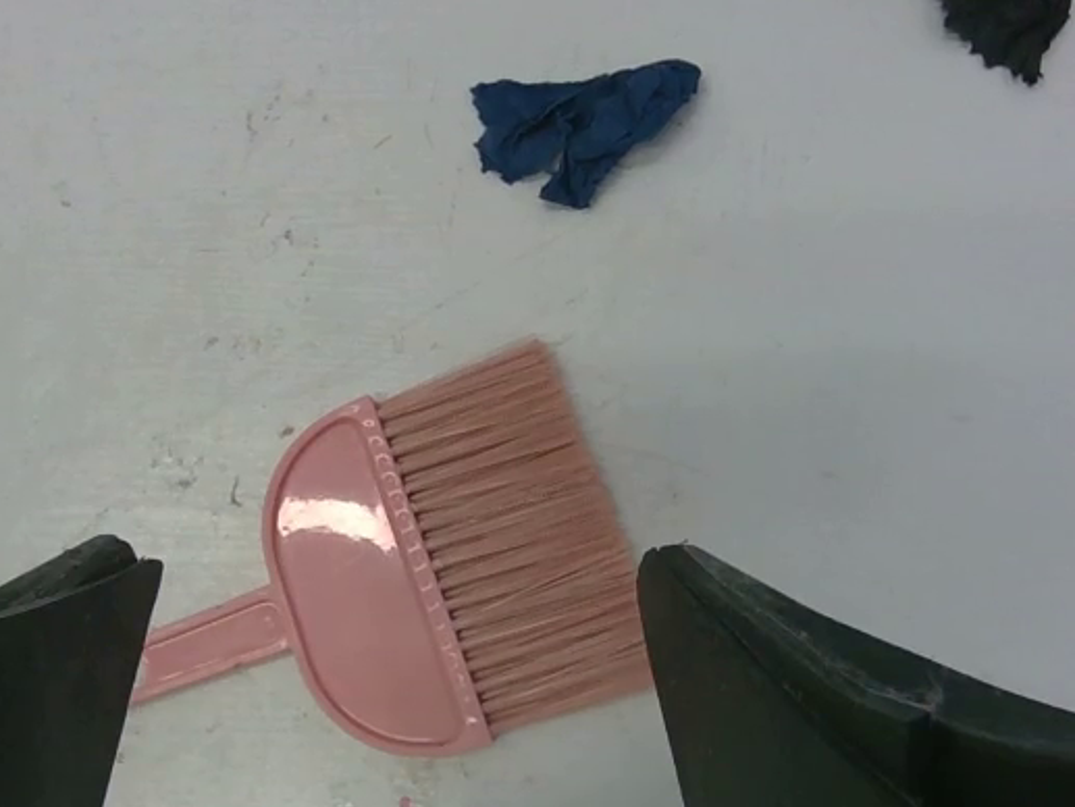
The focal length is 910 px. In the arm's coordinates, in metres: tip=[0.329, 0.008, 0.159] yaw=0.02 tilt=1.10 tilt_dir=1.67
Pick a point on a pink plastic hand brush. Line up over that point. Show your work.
Pink plastic hand brush: at (439, 573)
Spot straight below the gripper: (468, 601)
Offset right in the picture ≈ -0.010 m
Offset up in the picture ≈ 0.010 m
Picture right, in the arm's axes = (cos(yaw), sin(yaw)) = (cos(0.02), sin(0.02)) = (1.000, 0.020)
Picture up, in the arm's axes = (-sin(yaw), cos(yaw)) = (-0.020, 1.000)
Move = offset right * picture right + offset up * picture up = -0.010 * (1.000, 0.020) + 0.010 * (-0.020, 1.000) = (-0.010, 0.010) m
New position = tip + move = (0.329, 0.008) + (-0.010, 0.010) = (0.319, 0.018) m
Distance to move = sqrt((-0.010)^2 + 0.010^2) = 0.014 m
Lined up before moving (within 0.02 m)? 0.014 < 0.02, so yes
